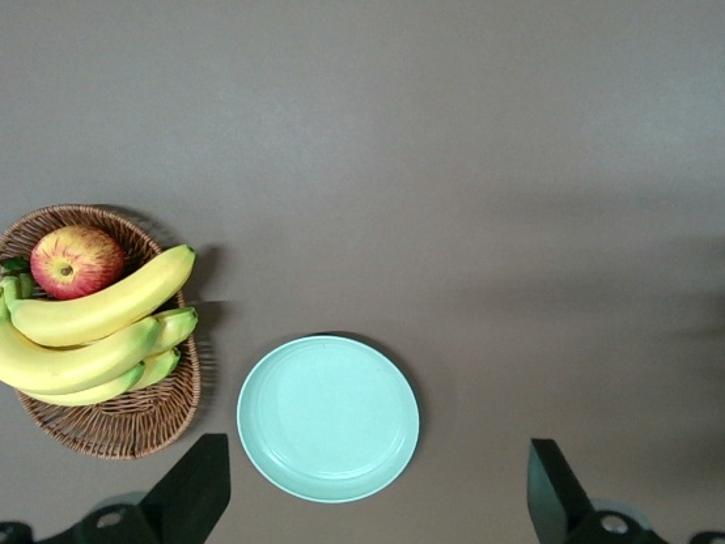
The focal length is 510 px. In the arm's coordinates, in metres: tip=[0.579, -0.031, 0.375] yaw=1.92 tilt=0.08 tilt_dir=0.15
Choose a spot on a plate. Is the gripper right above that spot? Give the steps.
Plate: pixel (327, 416)
Spot straight below the gripper: (408, 274)
Gap right in the image ≈ -0.094 m
Gap up in the image ≈ -0.163 m
Image right, in the arm's axes = (cos(yaw), sin(yaw)) = (cos(1.92), sin(1.92)) = (-0.342, 0.940)
Image up, in the arm's axes = (-sin(yaw), cos(yaw)) = (-0.940, -0.342)
Move = gap right × image right + gap up × image up = -0.094 × (-0.342, 0.940) + (-0.163) × (-0.940, -0.342) = (0.185, -0.033) m
New position = tip + move = (0.579, -0.031) + (0.185, -0.033) = (0.764, -0.064) m
Distance to move = √(0.185² + (-0.033)²) = 0.188 m
Lined up (within 0.02 m)? 0.188 ≥ 0.02, so no
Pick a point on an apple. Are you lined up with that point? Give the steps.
Apple: pixel (77, 259)
Spot straight below the gripper: (408, 274)
Gap right in the image ≈ -0.306 m
Gap up in the image ≈ 0.030 m
Image right, in the arm's axes = (cos(yaw), sin(yaw)) = (cos(1.92), sin(1.92)) = (-0.342, 0.940)
Image up, in the arm's axes = (-sin(yaw), cos(yaw)) = (-0.940, -0.342)
Move = gap right × image right + gap up × image up = -0.306 × (-0.342, 0.940) + 0.030 × (-0.940, -0.342) = (0.076, -0.298) m
New position = tip + move = (0.579, -0.031) + (0.076, -0.298) = (0.655, -0.329) m
Distance to move = √(0.076² + (-0.298)²) = 0.308 m
Lined up (within 0.02 m)? 0.308 ≥ 0.02, so no
